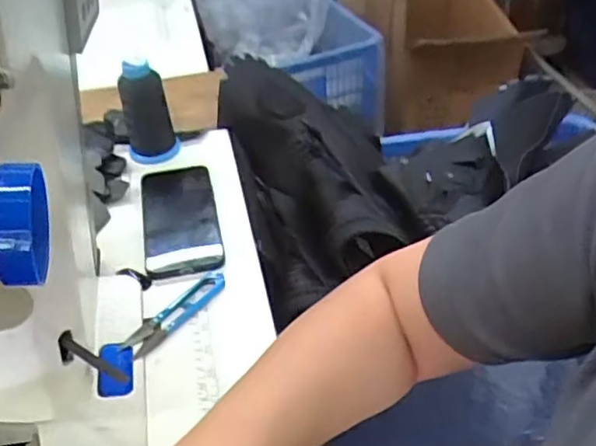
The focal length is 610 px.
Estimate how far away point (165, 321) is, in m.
0.57
